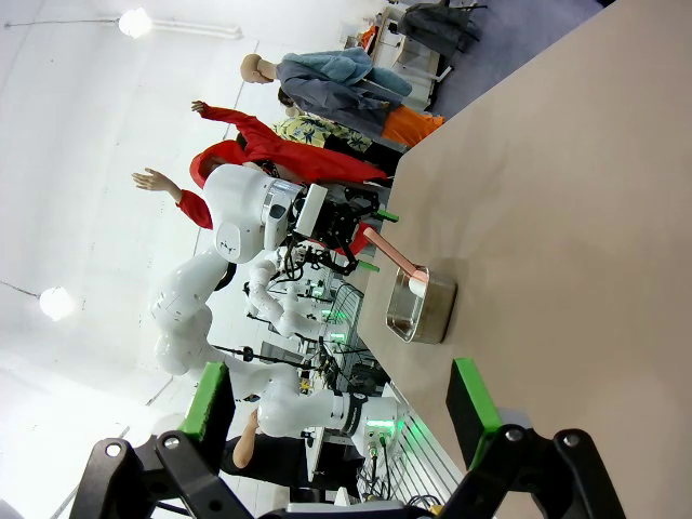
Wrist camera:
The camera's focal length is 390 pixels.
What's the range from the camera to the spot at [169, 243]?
About 458.6 centimetres
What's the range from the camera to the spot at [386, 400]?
About 110.4 centimetres
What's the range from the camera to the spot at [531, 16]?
About 224.1 centimetres
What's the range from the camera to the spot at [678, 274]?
About 22.5 centimetres
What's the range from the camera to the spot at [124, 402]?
About 394.1 centimetres
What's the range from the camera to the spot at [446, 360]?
About 58.9 centimetres
